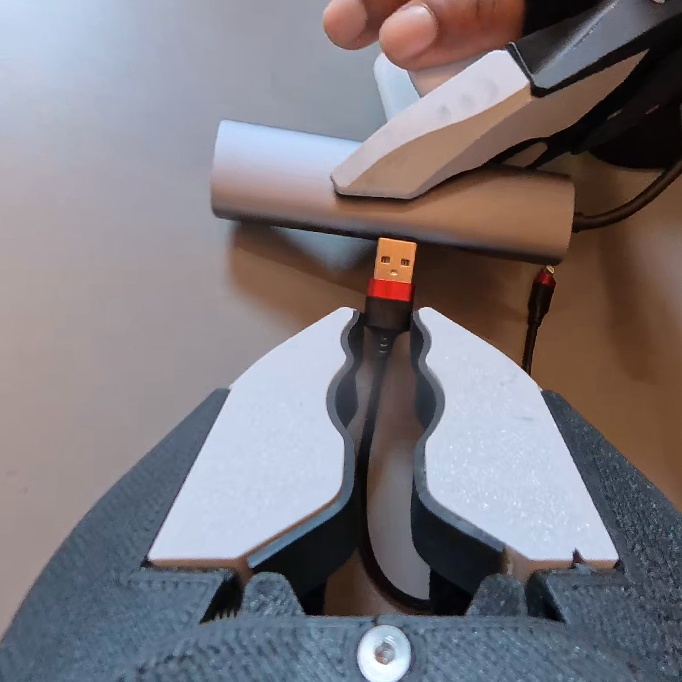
Looking through the camera, the grey hub seen at x=292, y=181 is about 5.2 inches away.
Looking through the camera, the gold USB-A plug seen at x=395, y=261 is about 5.4 inches away.
Looking through the camera, the surface at x=78, y=449 is about 4.9 inches away.
Looking through the camera, the small red connector seen at x=545, y=281 is about 8.1 inches away.
Looking through the camera, the surface at x=195, y=326 is about 5.6 inches away.
Looking through the camera, the brown table seen at x=24, y=216 is about 5.2 inches away.
The picture puts the surface at x=550, y=505 at a depth of 2.7 inches.
